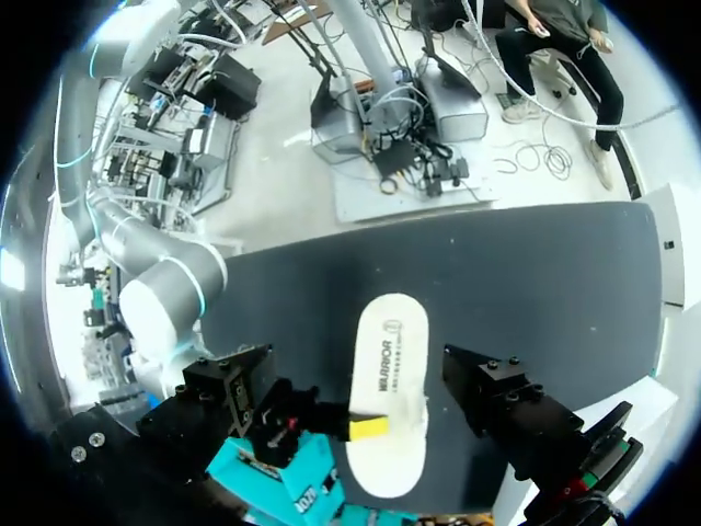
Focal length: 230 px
The image puts the insole near (389, 363) at a depth of one hundred ninety-nine millimetres.
Relative to the camera, the point at (302, 350) sits at a depth of four hundred eighteen millimetres.
The camera is separated from the point at (215, 296) by two hundred eighty-two millimetres.
As the crow flies, the insole near (389, 363) to the point at (252, 151) is one thousand eight hundred forty-nine millimetres.
Measured point to point, the point at (215, 296) and the point at (338, 313) are two hundred five millimetres apart.
The real-world distance between the point at (302, 350) and the point at (169, 186) is approximately three thousand thirty-one millimetres.
From where the picture was taken, the point at (546, 263) is about two hundred sixty-five millimetres away.
